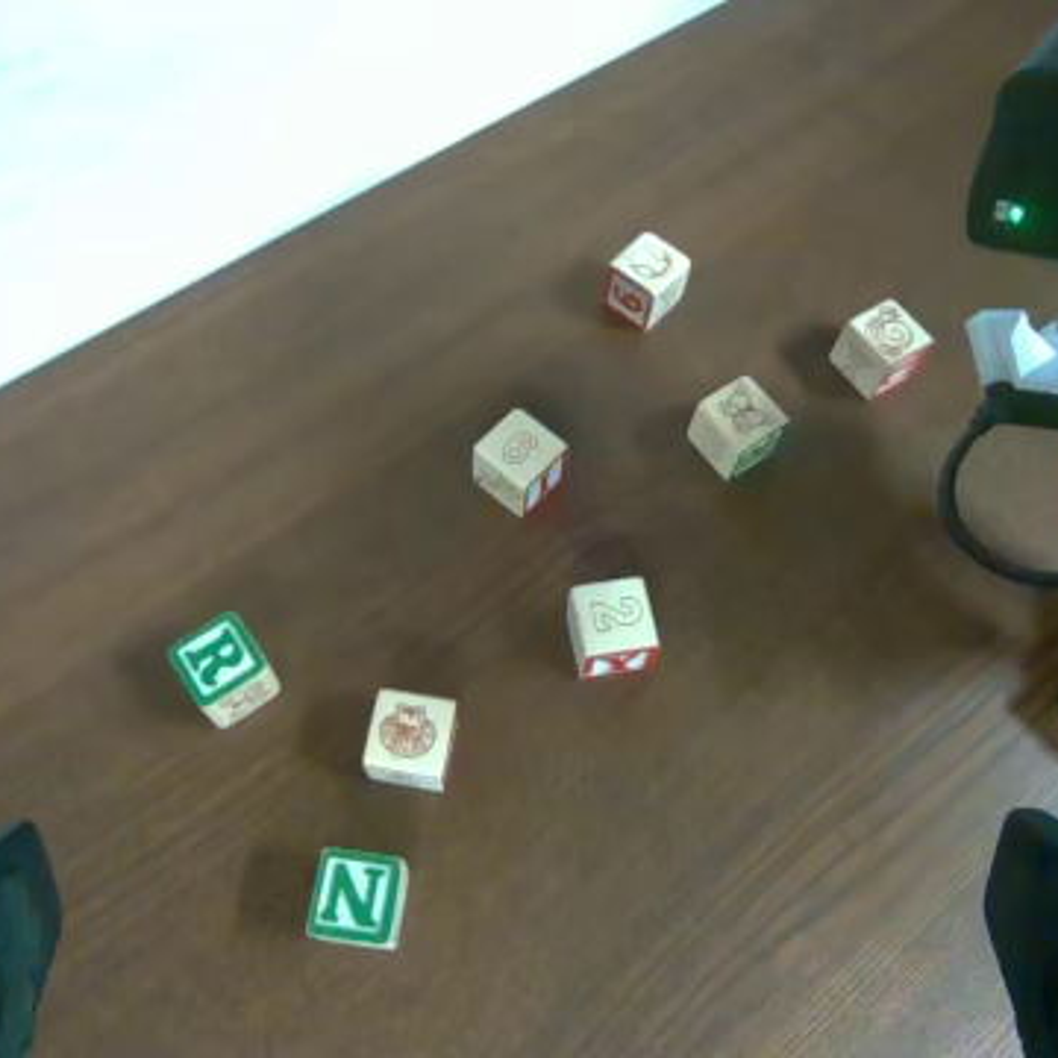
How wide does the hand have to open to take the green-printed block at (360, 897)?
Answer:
Around 3.1 cm across.
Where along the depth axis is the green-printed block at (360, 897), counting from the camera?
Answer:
I'd say 33.5 cm.
